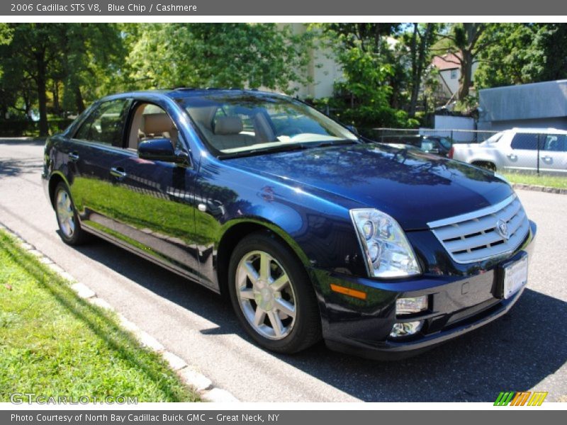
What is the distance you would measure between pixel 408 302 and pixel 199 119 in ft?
7.28

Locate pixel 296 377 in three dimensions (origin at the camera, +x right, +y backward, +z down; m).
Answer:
(0.08, -3.04, 0.98)

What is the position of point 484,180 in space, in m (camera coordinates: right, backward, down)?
(1.37, -3.51, -0.21)

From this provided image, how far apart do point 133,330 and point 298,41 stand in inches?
769

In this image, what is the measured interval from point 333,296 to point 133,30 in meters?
27.3

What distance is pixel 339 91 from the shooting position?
32.4m

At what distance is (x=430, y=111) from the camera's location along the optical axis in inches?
1585

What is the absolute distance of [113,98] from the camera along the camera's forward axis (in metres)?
5.17

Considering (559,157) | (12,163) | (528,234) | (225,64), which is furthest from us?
(225,64)

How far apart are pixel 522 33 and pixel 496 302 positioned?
39.8 m

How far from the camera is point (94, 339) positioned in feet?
11.1

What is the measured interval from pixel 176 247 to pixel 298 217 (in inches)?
51.6

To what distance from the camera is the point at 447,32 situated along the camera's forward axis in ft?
144

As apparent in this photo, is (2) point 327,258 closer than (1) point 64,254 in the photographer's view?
Yes

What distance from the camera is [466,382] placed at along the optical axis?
9.59 ft

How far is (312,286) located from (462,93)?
144ft

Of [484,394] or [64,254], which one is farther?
[64,254]

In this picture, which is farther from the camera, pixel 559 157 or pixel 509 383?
pixel 559 157

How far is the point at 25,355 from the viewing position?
3.17 m

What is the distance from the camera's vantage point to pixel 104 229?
193 inches

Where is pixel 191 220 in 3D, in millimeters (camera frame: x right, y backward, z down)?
(-660, -3672, 58)

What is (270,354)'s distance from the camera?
332 cm

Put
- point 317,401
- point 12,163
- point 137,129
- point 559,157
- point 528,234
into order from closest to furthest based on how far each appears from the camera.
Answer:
1. point 317,401
2. point 528,234
3. point 137,129
4. point 559,157
5. point 12,163
